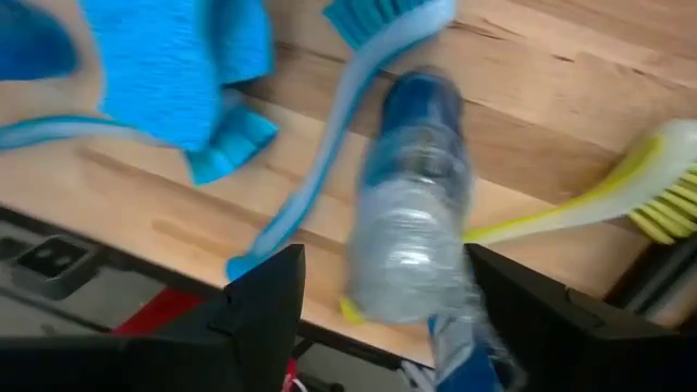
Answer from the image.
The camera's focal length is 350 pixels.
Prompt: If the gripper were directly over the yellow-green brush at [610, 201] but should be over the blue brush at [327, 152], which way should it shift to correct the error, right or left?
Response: left

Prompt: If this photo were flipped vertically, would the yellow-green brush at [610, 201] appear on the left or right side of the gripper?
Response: right

